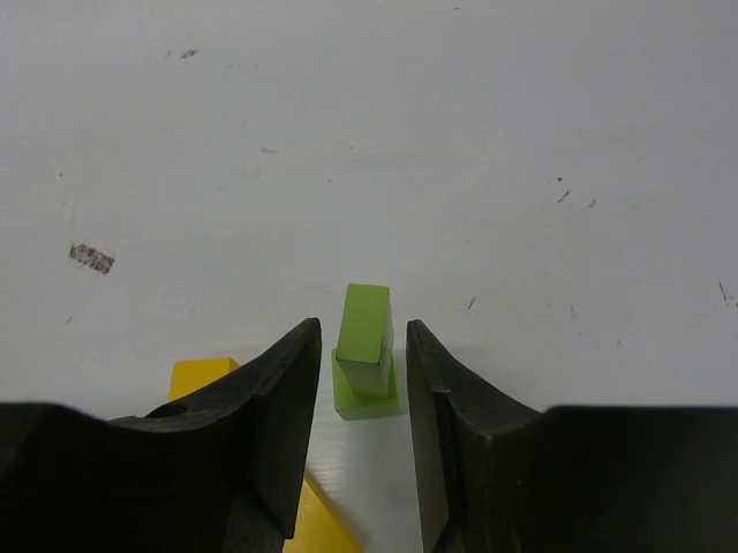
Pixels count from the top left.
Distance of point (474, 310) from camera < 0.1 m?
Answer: No
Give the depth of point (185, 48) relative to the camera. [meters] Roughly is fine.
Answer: 0.32 m or so.
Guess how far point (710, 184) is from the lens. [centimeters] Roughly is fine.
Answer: That's 24 cm.
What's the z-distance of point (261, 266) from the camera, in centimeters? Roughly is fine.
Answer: It's 23 cm away.
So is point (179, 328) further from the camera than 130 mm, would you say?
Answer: Yes
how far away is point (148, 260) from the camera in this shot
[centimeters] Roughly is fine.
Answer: It's 24 cm away.
